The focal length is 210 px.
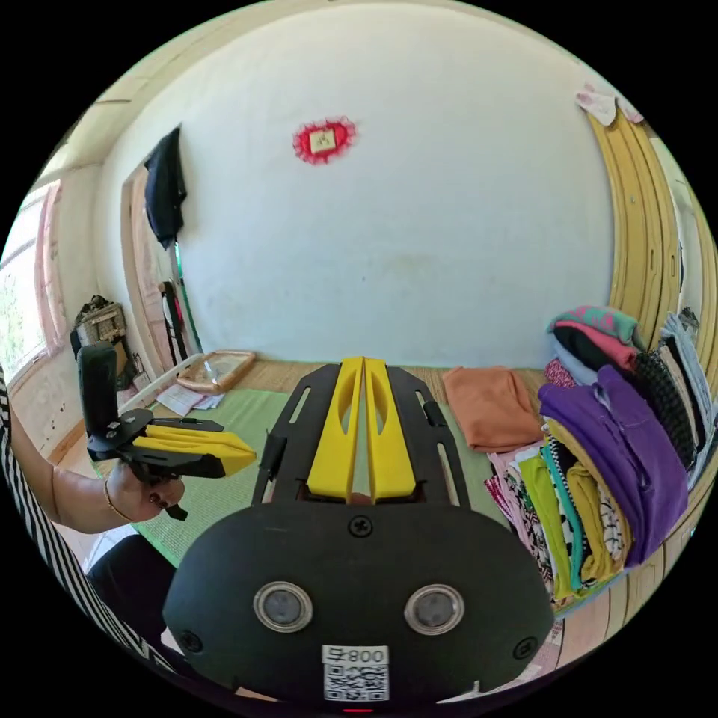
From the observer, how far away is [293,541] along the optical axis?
0.131 ft

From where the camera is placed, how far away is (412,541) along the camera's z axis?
0.136ft

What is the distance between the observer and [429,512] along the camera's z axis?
48mm

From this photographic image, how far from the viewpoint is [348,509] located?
0.048 m

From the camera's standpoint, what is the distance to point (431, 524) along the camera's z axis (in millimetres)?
45

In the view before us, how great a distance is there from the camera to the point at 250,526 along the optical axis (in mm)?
41

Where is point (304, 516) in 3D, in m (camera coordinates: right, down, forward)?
(-0.015, 0.040, 0.046)

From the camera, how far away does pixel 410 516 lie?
0.154 ft

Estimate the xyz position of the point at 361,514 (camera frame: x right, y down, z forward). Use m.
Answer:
(0.000, 0.039, 0.048)

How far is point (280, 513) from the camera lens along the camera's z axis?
0.046 metres

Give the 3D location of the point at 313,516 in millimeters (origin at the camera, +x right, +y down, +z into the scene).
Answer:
(-13, 40, 46)

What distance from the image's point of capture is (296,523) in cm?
4.4
